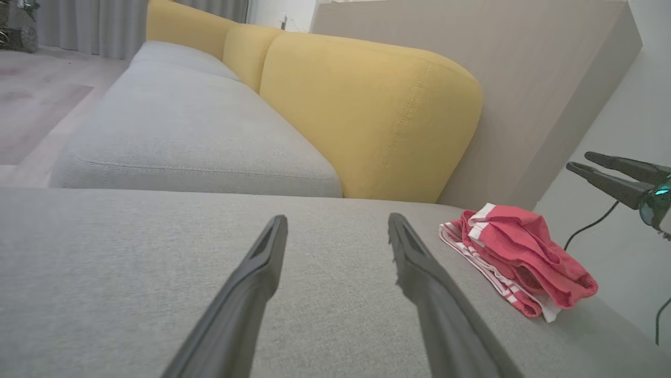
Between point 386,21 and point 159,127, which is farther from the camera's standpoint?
point 386,21

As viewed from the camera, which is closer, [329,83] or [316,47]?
[329,83]

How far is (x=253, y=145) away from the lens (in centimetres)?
57.4

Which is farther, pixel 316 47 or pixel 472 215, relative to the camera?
pixel 316 47

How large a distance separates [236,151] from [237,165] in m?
0.04

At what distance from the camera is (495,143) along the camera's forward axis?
2.281ft

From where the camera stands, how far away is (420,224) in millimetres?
434

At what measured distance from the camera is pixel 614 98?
26.28 inches

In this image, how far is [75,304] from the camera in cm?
16.2

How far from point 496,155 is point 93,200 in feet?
2.72

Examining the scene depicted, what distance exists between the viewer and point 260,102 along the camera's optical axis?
40.83 inches

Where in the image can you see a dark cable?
[592, 224]

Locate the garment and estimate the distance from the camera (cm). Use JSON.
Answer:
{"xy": [523, 252], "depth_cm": 31.4}

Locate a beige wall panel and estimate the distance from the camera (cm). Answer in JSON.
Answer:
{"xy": [523, 79], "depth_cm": 63.6}

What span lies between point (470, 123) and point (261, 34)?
1.33m

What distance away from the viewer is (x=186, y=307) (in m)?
0.18

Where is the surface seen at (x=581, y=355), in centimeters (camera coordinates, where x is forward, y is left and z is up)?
(27.8, -28.3, -17.9)

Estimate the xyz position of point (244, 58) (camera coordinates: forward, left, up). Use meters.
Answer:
(1.664, 0.603, 0.933)

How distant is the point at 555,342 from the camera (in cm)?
28.1

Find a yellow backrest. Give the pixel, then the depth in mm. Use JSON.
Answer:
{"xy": [367, 115], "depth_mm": 654}

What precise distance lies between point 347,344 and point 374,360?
0.02 metres
